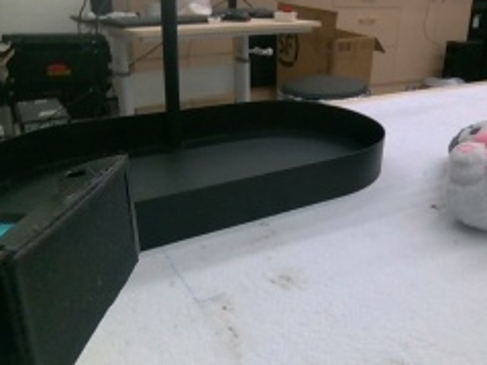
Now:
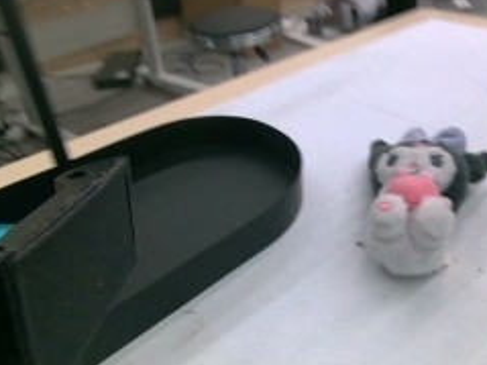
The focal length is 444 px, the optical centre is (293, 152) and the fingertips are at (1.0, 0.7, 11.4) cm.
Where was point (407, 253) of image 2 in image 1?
[485, 196]
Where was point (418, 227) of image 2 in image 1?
out of view
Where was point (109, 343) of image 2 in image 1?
[184, 229]
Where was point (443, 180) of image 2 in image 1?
out of view
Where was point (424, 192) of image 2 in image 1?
out of view
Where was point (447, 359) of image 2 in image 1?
out of view
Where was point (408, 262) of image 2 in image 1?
[484, 206]
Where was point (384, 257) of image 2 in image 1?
[459, 201]
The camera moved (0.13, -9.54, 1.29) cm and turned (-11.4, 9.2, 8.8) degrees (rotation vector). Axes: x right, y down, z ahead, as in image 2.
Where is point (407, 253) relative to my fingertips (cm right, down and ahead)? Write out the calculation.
Same point in image 1: (485, 196)
Lens distortion: small
Without the rotation = (485, 196) rotated by (11.4, -9.2, -8.8) degrees = (404, 84)
Disparity in y = 84 - 253 = -169 px
Pixels from centre = 84 - 152 = -68 px
Depth = (focal length * move down - pixels from centre * move ahead) / disparity = (444 * (-9.54) - (-68) * 1.29) / (-169) = (-4235.76 - (-87.72)) / (-169) = -4148.04 / (-169) = 24.5 cm
Right of the camera = (x - centre x) * depth / focal length = (407 - 293) * 24.5 / 444 = 6.3 cm
Down from the camera = (y - centre y) * depth / focal length = (253 - 152) * 24.5 / 444 = 5.6 cm
From the fingertips = (right, down, depth) - fingertips = (6.3, 5.6, 24.5) - (1.0, 0.7, 11.4) = (5.3, 4.9, 13.1) cm
Is that point where the fingertips would close? no
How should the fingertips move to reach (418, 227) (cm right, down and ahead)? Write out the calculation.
Same point in image 1: out of view, so can't triangulate
Depth: about 23.9 cm
Right of the camera = (x - centre x) * depth / focal length = (418 - 293) * 23.9 / 444 = 6.7 cm
Down from the camera = (y - centre y) * depth / focal length = (227 - 152) * 23.9 / 444 = 4.0 cm
From the fingertips = (right, down, depth) - fingertips = (6.7, 4.0, 23.9) - (1.0, 0.7, 11.4) = (5.7, 3.3, 12.5) cm
Is that point where the fingertips would close? no
